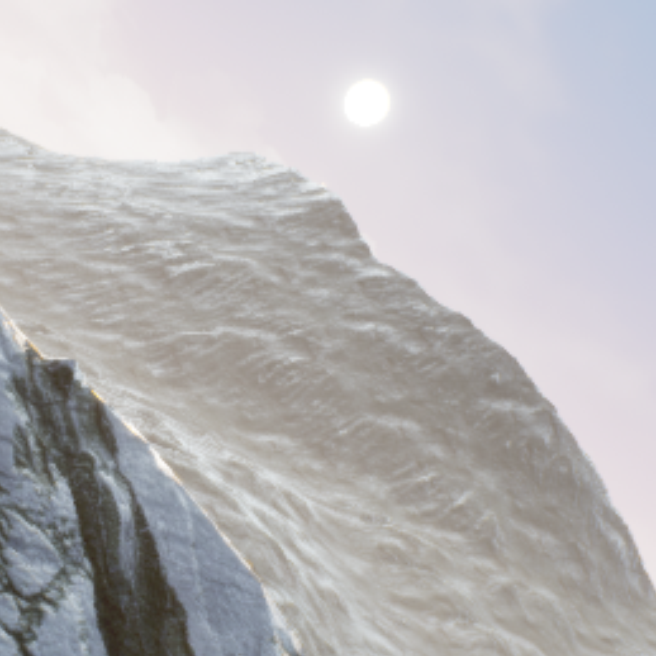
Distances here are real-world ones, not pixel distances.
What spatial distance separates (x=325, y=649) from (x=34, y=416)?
27.8 m

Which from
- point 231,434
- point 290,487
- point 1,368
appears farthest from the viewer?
point 231,434

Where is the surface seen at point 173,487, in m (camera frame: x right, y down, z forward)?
(-3.84, 3.95, 19.31)

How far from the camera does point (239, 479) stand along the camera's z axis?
57.3m

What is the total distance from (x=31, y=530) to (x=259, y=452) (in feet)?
207

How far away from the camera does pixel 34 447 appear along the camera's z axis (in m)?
16.6

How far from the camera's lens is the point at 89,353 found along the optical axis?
73896 mm

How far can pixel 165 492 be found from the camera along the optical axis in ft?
62.2

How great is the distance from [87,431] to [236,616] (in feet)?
18.1

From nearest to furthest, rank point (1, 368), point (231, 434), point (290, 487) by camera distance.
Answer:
point (1, 368)
point (290, 487)
point (231, 434)

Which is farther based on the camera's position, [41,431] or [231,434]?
[231,434]

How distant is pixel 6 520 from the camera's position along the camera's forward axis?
48.4ft

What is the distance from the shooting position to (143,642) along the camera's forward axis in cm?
1639

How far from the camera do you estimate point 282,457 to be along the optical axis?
7923 centimetres

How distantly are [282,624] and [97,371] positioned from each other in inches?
2178

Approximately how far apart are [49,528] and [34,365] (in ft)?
15.5

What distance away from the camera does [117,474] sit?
18036 millimetres

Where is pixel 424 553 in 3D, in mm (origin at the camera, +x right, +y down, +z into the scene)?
(7610, 19806, 73067)

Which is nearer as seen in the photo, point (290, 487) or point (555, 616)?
point (290, 487)

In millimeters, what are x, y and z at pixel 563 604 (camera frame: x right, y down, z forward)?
(21684, 27068, 84338)

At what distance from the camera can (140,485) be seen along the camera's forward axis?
18.4 meters

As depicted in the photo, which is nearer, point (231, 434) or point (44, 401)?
point (44, 401)

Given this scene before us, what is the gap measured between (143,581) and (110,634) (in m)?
1.42
